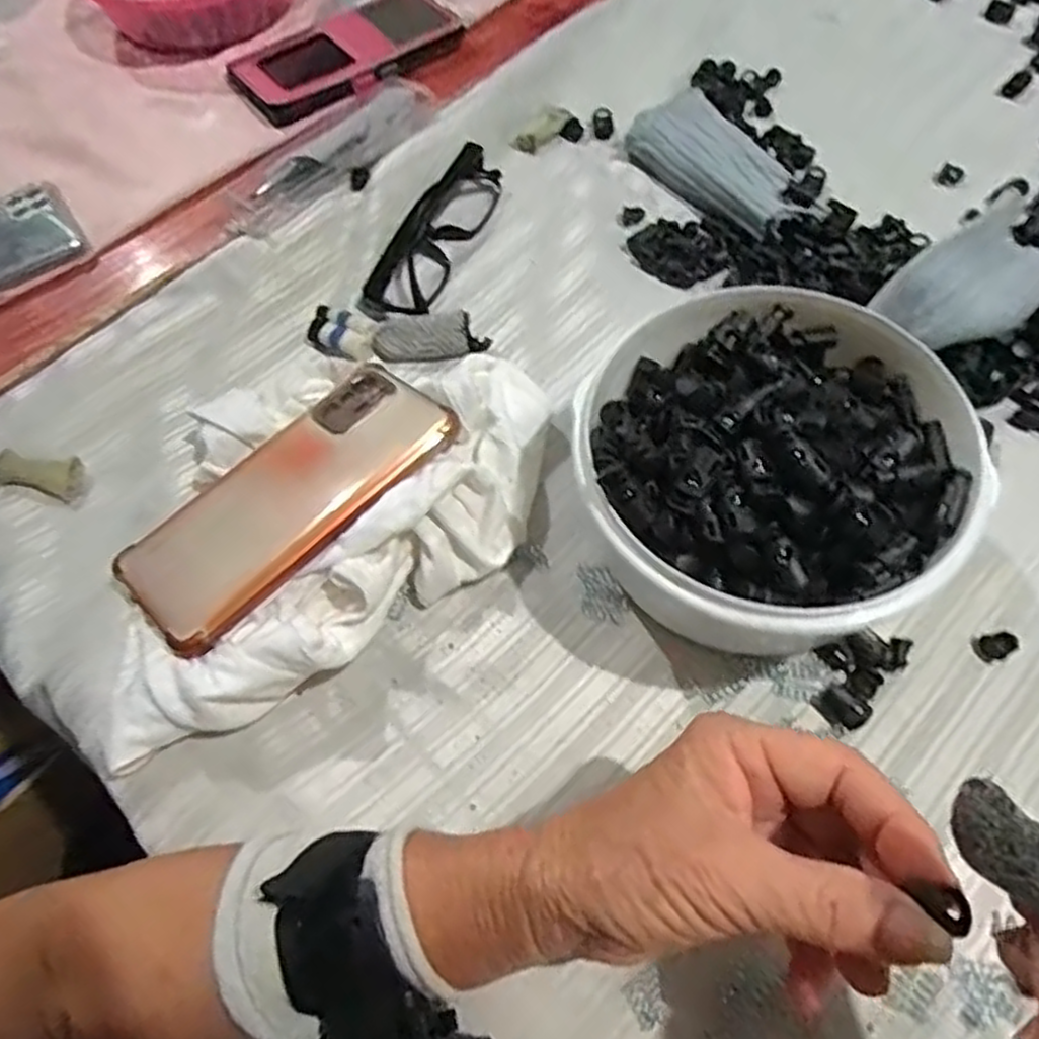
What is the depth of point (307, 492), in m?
0.352
